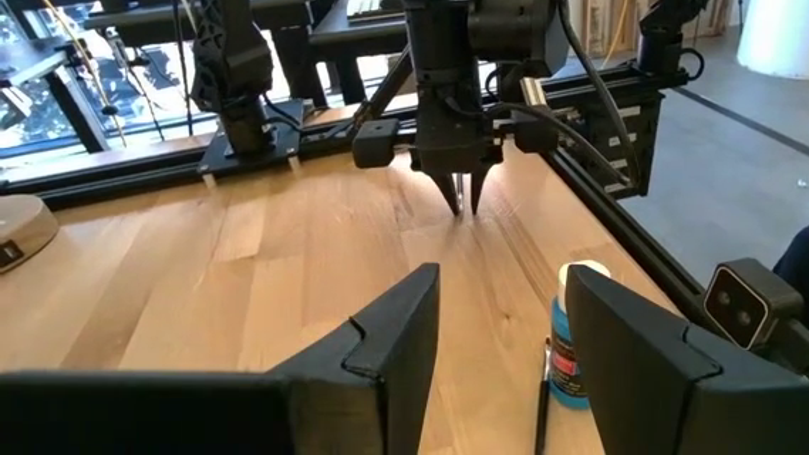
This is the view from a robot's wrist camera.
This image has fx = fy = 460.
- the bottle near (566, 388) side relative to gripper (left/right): Right
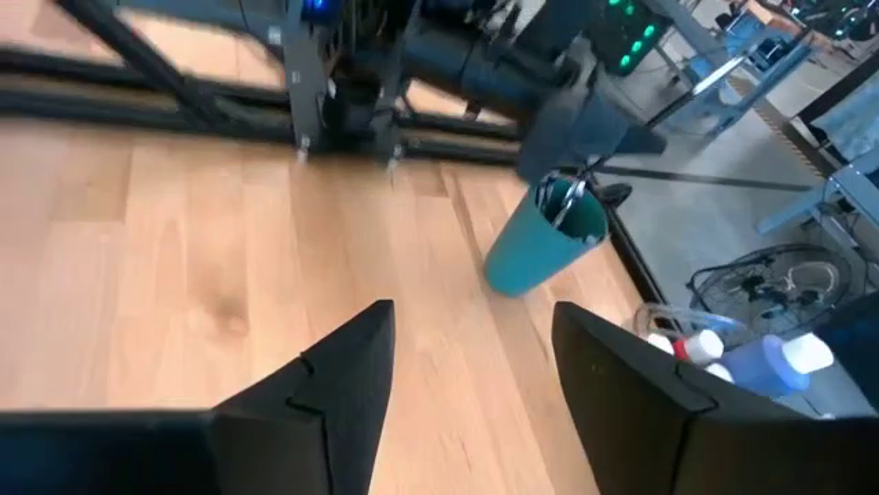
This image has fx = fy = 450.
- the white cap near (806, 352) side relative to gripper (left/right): Right
